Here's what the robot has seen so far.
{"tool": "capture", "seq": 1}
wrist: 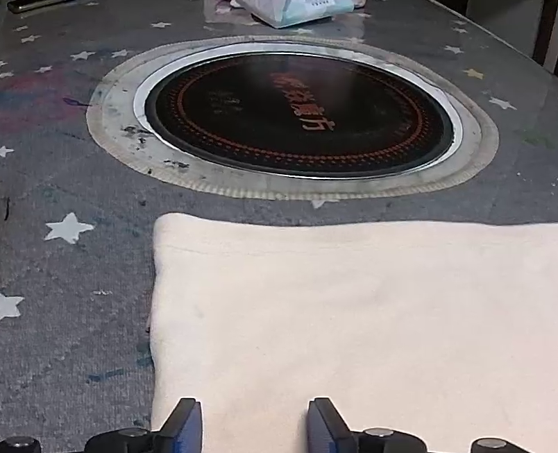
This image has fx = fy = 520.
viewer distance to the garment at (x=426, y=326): 201 millimeters
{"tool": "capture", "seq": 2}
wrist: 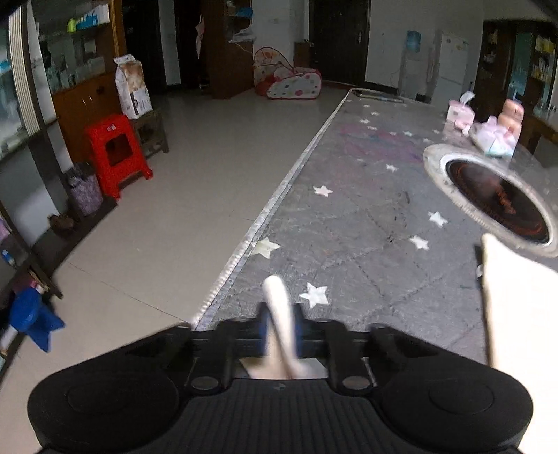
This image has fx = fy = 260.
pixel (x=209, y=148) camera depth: 1869 millimeters
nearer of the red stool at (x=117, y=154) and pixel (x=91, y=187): pixel (x=91, y=187)
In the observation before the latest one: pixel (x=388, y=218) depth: 270 millimeters
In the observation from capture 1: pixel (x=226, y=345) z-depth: 188 millimeters
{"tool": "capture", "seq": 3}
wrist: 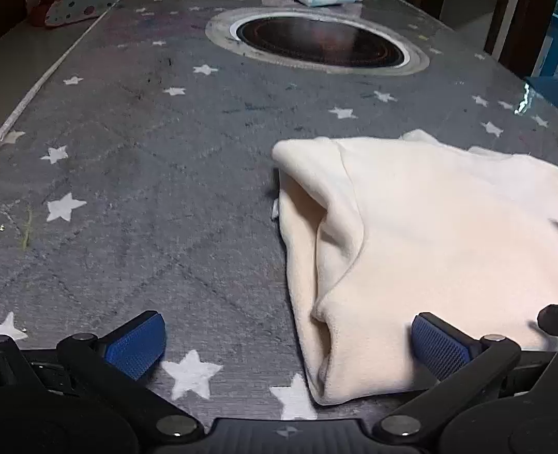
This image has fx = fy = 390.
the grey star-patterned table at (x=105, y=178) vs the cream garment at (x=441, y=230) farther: the grey star-patterned table
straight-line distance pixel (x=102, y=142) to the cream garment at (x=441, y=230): 235 millimeters
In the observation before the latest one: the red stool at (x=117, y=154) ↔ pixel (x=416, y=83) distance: 4346 millimeters
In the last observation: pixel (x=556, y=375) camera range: 65 millimeters
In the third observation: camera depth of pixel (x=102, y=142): 257 millimeters
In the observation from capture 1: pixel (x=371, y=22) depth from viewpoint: 609 millimeters
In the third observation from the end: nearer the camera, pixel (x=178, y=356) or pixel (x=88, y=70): pixel (x=178, y=356)
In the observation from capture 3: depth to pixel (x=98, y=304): 164 millimeters
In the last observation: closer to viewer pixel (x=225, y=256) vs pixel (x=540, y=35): pixel (x=225, y=256)
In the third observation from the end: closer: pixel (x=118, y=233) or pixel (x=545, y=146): pixel (x=118, y=233)
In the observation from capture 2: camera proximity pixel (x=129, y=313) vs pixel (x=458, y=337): pixel (x=458, y=337)
